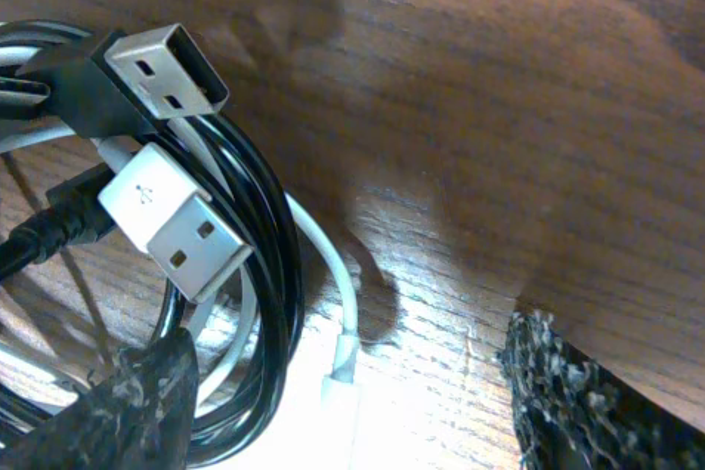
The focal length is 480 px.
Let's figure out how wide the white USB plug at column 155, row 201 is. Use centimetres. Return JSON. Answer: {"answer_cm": 1.5}
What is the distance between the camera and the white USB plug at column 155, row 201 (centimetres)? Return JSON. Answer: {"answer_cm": 8.0}
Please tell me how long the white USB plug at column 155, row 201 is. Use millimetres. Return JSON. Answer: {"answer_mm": 25}
